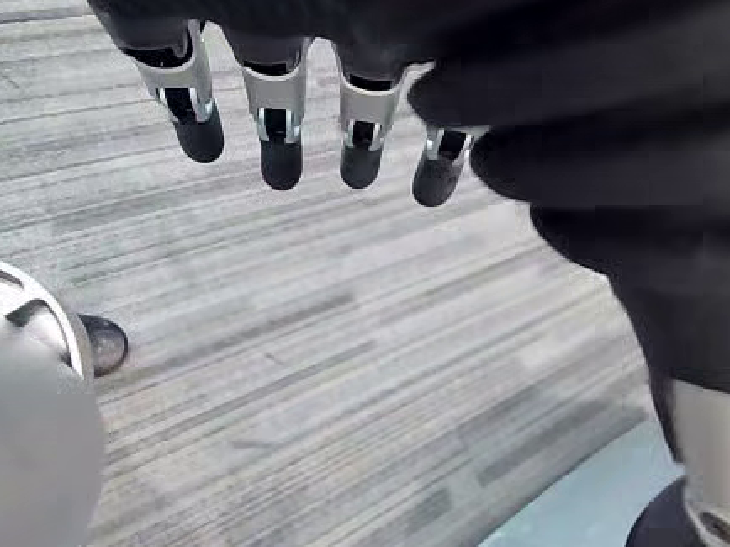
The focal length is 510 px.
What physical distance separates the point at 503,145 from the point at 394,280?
1.876ft

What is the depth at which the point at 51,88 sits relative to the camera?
22.15 inches

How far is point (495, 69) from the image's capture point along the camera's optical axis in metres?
0.059

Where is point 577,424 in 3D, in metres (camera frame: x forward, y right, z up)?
(0.684, 0.288, -0.204)

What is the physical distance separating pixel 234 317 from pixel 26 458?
0.376 m

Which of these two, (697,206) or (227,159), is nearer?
(697,206)

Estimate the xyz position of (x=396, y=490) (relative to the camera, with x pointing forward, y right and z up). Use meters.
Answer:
(0.596, 0.037, -0.248)

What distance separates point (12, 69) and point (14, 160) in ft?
0.337

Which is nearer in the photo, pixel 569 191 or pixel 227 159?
pixel 569 191

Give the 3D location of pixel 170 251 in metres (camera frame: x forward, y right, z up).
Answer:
(0.569, -0.211, 0.025)

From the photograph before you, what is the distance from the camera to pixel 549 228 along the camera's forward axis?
0.080 meters

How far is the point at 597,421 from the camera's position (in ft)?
2.278

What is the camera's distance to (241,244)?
592 millimetres

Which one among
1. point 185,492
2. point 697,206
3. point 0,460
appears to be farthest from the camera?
point 185,492

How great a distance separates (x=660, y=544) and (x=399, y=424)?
42.6cm

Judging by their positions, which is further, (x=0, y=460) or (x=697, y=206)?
(x=0, y=460)

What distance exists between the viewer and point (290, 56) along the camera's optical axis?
0.425 feet

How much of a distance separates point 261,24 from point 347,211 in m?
0.553

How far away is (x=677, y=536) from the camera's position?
0.194m

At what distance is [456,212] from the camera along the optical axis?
27.10 inches

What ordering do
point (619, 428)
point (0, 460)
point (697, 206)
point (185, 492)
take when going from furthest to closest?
point (619, 428), point (185, 492), point (0, 460), point (697, 206)

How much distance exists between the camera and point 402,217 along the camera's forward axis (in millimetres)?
663

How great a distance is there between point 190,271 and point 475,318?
0.355 meters
